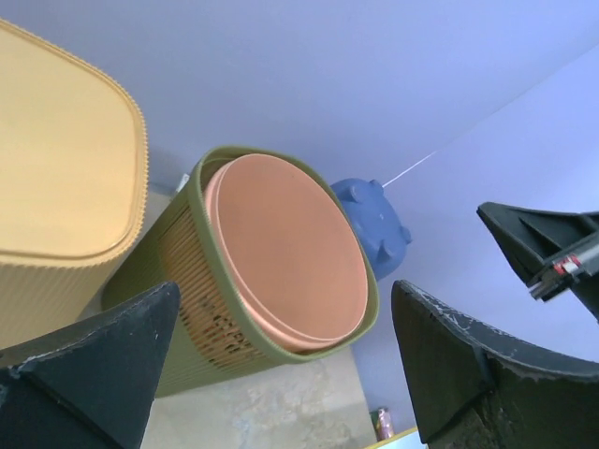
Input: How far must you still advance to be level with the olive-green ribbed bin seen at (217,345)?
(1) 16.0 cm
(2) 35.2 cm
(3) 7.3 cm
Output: 3
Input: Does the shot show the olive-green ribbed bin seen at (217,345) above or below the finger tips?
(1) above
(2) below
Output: 2
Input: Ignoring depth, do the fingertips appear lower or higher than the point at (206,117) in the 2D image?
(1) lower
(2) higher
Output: 1
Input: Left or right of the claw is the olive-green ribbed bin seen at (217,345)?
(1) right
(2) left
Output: 2
